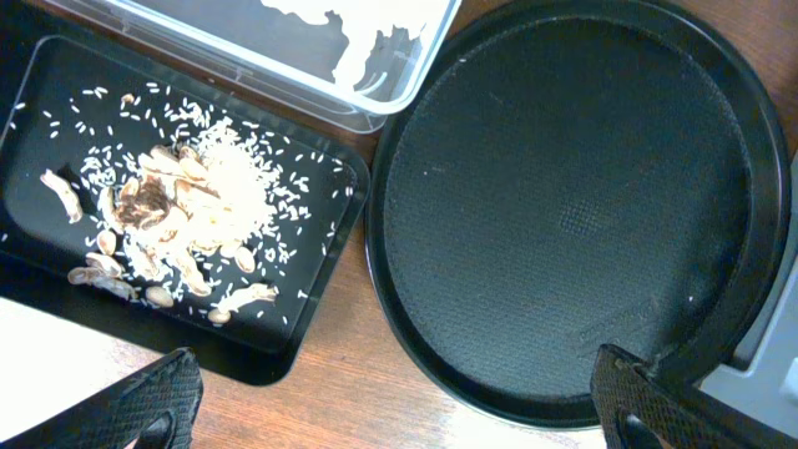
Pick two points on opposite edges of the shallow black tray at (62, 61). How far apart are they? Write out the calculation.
True span ~ 19.5 cm
Edge pixels: (85, 324), (192, 78)
Span in pixels = sqrt((192 - 85)**2 + (324 - 78)**2) = 268 px
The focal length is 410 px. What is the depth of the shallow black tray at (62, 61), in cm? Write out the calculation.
Distance = focal length * true span / span in pixels = 410 * 19.5 / 268 = 29.8 cm
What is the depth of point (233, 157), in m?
0.307
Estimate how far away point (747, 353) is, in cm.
34.9
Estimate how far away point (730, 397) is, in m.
0.349
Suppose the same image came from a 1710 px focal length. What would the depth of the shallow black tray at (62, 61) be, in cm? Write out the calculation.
Distance = focal length * true span / span in pixels = 1710 * 19.5 / 268 = 124.4 cm
